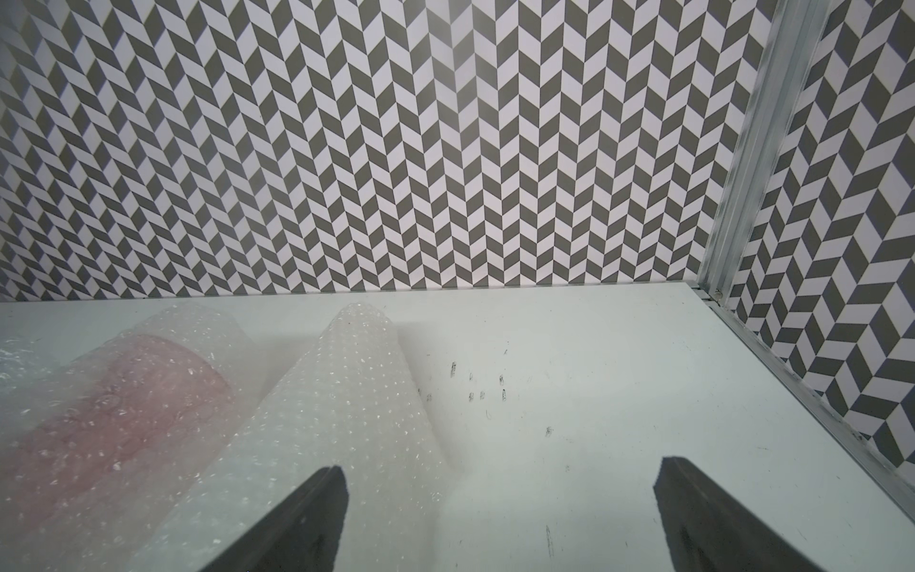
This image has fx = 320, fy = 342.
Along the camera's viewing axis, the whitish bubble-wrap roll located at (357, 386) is 0.219 m out.
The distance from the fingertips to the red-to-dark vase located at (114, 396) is 0.289 m.
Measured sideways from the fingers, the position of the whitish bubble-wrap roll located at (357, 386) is 0.080 m to the left.
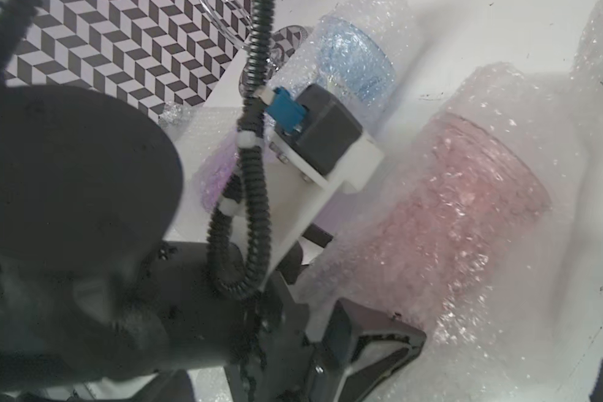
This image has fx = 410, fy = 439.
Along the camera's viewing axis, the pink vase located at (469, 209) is 0.237 m out.
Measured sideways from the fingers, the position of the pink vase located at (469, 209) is 0.064 m to the right.
